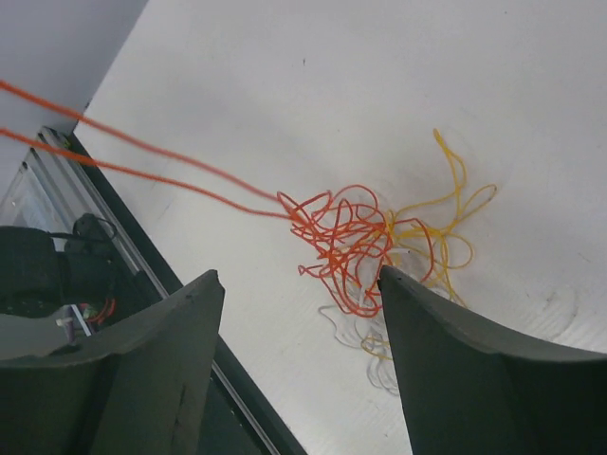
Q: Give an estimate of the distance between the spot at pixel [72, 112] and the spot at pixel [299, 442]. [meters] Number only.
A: 0.616
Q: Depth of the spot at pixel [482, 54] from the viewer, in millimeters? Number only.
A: 296
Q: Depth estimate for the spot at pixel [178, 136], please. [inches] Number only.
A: 17.6
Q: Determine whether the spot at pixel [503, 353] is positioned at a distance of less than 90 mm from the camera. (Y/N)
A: Y
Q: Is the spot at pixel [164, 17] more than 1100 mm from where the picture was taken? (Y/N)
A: N
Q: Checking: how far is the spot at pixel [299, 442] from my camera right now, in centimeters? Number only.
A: 32.9
